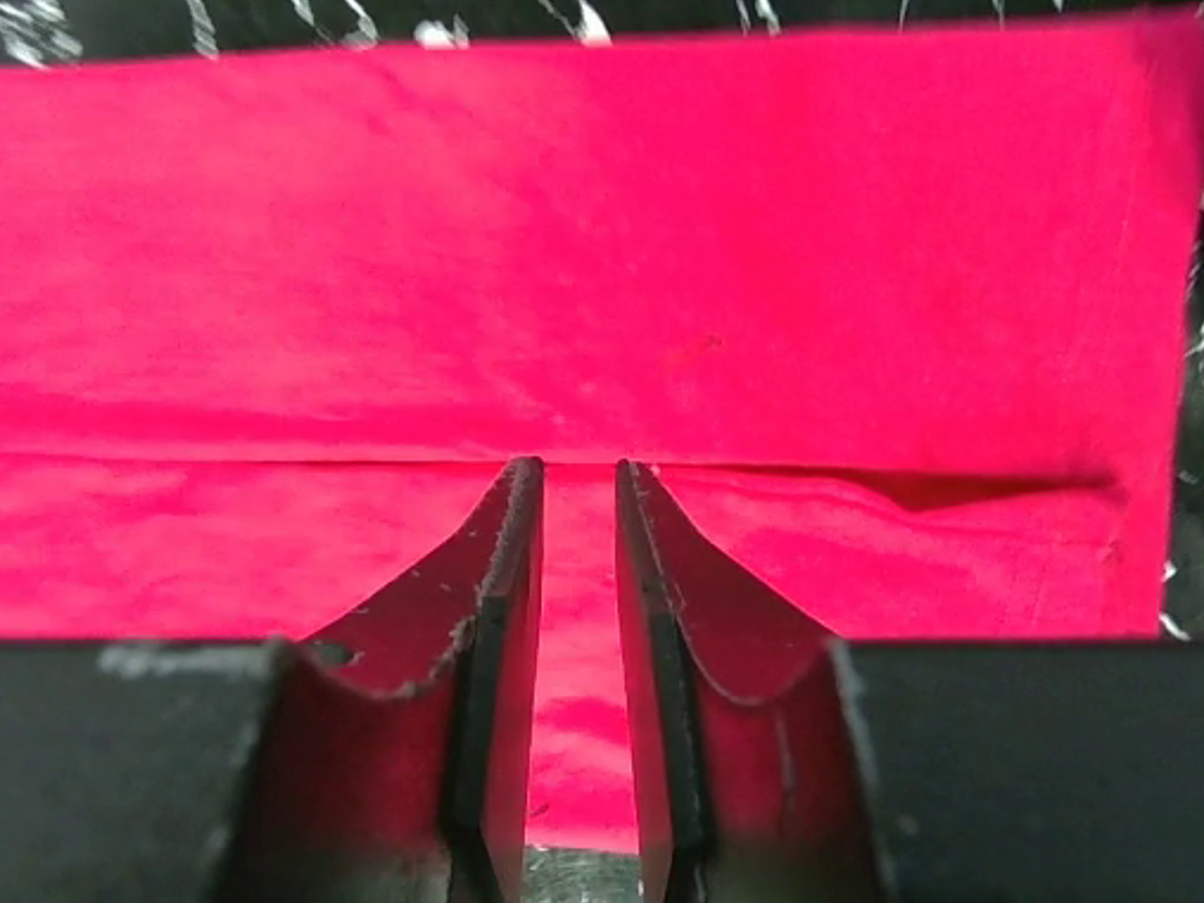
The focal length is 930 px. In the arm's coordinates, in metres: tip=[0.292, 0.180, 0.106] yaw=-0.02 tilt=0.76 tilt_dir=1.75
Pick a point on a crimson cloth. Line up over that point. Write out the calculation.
Crimson cloth: pixel (188, 341)
Going straight down, the gripper lands at: (648, 391)
Gap right in the picture ≈ -0.127 m
Gap up in the picture ≈ 0.012 m
Picture right, in the arm's axes = (cos(yaw), sin(yaw)) = (cos(-0.02), sin(-0.02)) = (1.000, -0.020)
Picture up, in the arm's axes = (-sin(yaw), cos(yaw)) = (0.020, 1.000)
Move = gap right × picture right + gap up × picture up = -0.127 × (1.000, -0.020) + 0.012 × (0.020, 1.000) = (-0.127, 0.015) m
Goal = tip + move = (0.292, 0.180) + (-0.127, 0.015) = (0.165, 0.195) m
Length of the move = √((-0.127)² + 0.015²) = 0.128 m
Lined up before the move (within 0.02 m)? 0.128 ≥ 0.02, so no
